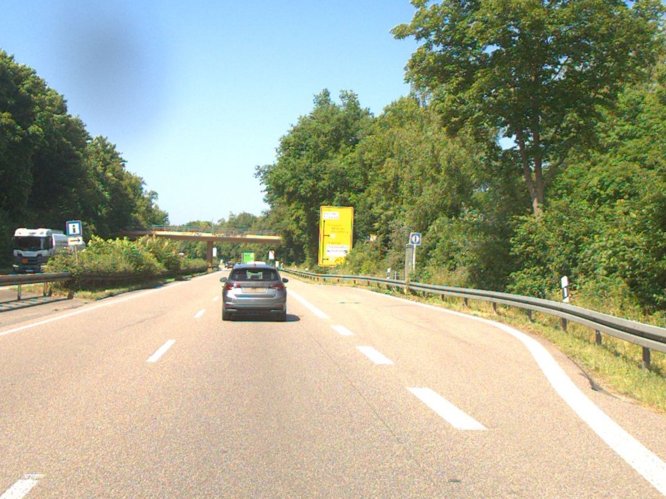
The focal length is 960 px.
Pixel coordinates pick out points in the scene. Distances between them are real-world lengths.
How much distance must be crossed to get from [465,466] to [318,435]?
1642 millimetres

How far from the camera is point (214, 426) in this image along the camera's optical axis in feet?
29.5

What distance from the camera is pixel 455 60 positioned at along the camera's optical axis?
30251 mm

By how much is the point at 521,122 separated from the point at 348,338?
15.0 m

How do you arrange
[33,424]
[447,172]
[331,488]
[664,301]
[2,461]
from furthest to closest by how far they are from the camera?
[447,172] → [664,301] → [33,424] → [2,461] → [331,488]

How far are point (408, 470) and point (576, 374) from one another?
7263 millimetres

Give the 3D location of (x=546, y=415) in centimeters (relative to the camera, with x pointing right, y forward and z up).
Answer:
(220, 1004, -164)

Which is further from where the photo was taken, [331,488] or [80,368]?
[80,368]

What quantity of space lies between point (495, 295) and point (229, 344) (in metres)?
13.6

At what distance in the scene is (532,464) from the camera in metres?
7.52

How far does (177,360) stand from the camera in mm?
14941

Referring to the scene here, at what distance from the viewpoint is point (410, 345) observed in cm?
1802

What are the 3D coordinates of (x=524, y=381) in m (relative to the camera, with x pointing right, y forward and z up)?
(2.54, 12.87, -1.68)

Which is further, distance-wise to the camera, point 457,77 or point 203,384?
point 457,77

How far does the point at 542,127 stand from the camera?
29437 mm

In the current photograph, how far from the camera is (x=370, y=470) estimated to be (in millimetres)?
7184

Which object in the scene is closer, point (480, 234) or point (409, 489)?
point (409, 489)

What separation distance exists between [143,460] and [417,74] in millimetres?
23918

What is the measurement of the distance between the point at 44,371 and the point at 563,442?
7539 millimetres

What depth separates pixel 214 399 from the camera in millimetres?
10717

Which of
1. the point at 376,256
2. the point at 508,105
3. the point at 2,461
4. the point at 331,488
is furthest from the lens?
the point at 376,256

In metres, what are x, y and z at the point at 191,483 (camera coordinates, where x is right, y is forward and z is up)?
(-1.00, 6.66, -1.57)

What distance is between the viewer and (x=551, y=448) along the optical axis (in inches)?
326
